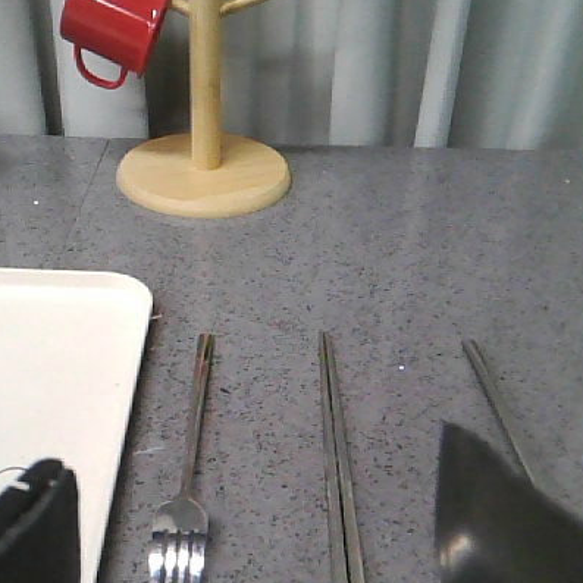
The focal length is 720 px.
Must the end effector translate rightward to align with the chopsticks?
Yep

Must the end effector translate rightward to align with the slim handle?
Yep

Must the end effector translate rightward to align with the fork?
Nope

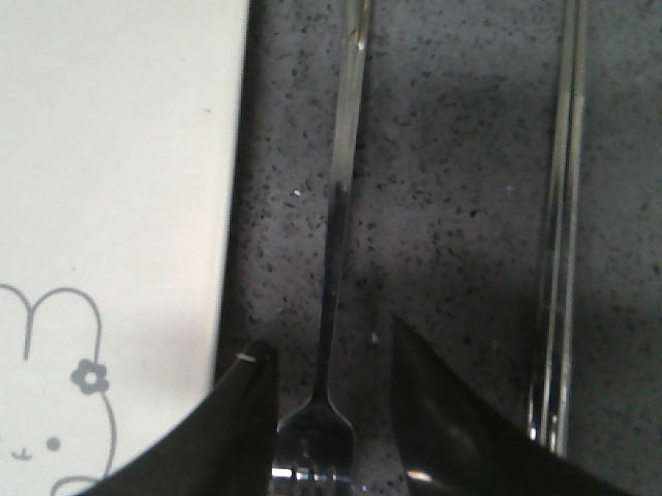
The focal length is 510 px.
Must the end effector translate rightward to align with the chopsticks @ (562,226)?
Yep

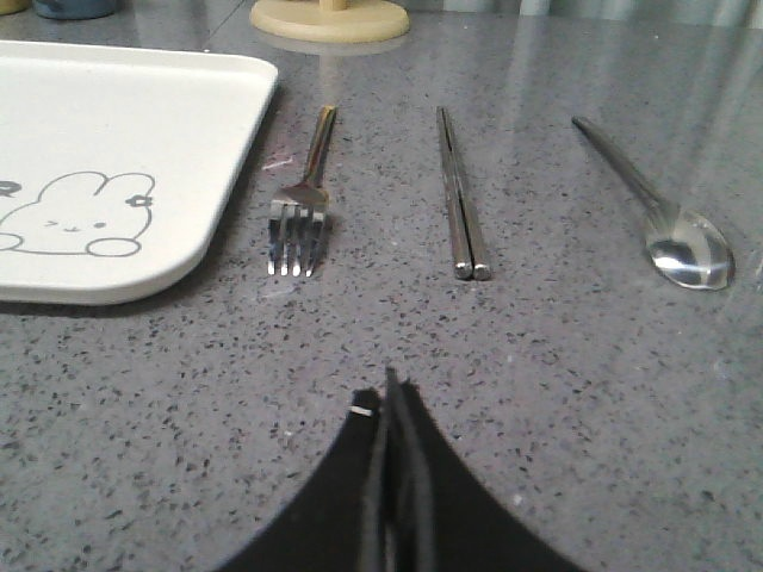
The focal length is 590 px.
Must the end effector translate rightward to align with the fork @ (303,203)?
Nope

